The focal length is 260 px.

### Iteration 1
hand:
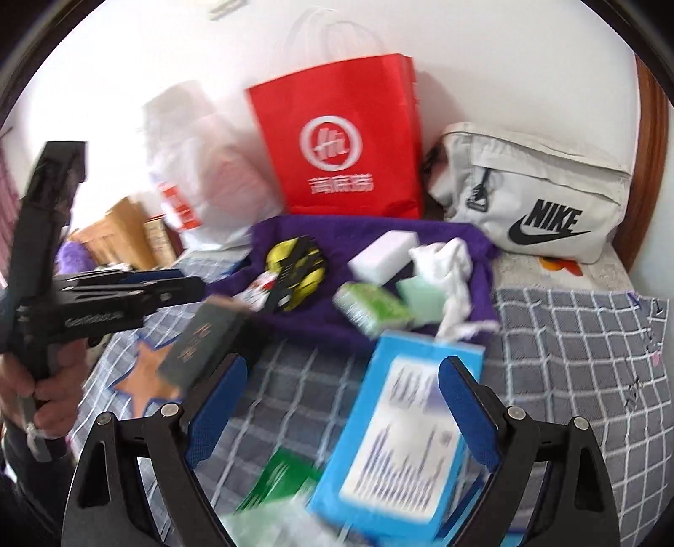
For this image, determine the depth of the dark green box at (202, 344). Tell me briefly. 23.6 centimeters, roughly.
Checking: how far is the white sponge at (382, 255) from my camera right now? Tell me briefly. Roughly 30.7 centimeters from the viewpoint.

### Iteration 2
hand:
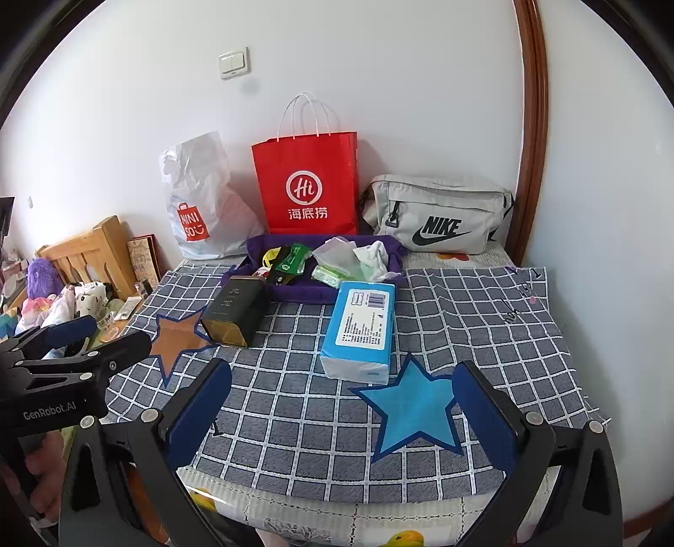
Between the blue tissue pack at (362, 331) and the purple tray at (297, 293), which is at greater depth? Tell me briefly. The purple tray.
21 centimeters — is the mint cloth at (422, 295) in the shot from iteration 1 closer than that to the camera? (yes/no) No
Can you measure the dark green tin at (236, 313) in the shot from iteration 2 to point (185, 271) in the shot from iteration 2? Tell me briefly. approx 33.9 centimeters
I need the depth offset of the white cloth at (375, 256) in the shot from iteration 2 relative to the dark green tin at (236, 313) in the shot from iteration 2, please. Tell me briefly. Roughly 13.6 centimeters farther from the camera.
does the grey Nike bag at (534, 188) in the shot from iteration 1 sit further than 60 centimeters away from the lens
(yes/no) No
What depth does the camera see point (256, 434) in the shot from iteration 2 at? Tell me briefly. Close to 28.6 centimeters.
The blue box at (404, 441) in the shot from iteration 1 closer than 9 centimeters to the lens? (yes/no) No
